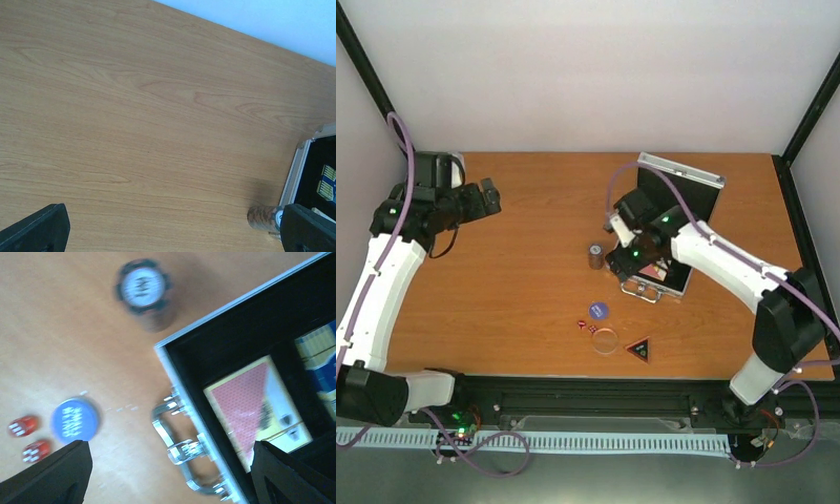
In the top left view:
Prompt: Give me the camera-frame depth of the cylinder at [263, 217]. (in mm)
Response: Approx. 361 millimeters

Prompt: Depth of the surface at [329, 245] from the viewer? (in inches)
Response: Approx. 2.6 inches

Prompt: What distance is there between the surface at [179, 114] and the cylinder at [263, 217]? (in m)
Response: Approx. 0.222 meters

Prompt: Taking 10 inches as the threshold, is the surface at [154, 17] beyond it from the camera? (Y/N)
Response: Y

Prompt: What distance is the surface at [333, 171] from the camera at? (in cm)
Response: Approx. 45.8 centimeters

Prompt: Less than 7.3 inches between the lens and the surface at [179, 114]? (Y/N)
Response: N

